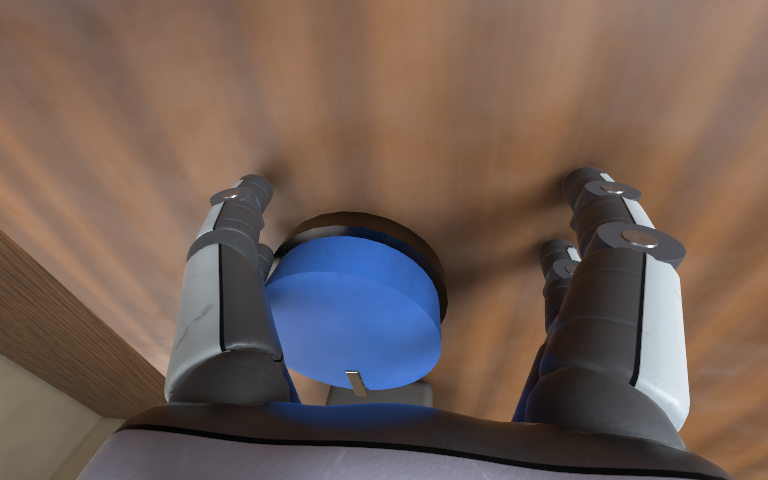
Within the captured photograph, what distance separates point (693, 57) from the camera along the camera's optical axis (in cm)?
9.1

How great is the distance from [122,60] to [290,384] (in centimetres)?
14.8

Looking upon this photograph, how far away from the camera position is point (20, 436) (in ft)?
7.956

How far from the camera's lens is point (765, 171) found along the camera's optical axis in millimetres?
109

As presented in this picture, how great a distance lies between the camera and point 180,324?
0.055 meters

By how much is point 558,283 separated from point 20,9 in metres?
0.241

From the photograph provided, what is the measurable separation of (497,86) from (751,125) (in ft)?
0.312

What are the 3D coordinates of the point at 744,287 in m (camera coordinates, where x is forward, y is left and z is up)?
(0.141, -0.189, -0.025)

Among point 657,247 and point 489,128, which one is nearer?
point 657,247

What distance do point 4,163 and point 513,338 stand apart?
1.071ft

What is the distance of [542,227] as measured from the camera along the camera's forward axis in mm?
135

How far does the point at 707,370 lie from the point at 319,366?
0.258 meters

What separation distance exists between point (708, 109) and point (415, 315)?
0.135 meters

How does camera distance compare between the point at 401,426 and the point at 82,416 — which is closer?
the point at 401,426

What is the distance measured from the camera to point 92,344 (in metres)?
2.008

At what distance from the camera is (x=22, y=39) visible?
0.372 feet

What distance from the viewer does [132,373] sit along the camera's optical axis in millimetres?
2230

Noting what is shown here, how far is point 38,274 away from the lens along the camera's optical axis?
5.134 ft

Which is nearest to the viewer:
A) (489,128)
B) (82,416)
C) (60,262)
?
(489,128)

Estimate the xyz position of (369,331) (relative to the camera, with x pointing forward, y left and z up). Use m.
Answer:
(0.126, 0.007, -0.043)

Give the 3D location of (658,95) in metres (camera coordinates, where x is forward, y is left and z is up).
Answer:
(0.098, -0.100, 0.053)

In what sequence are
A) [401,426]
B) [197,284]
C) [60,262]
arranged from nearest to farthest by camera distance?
[401,426], [197,284], [60,262]

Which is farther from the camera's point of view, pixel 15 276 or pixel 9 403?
pixel 9 403
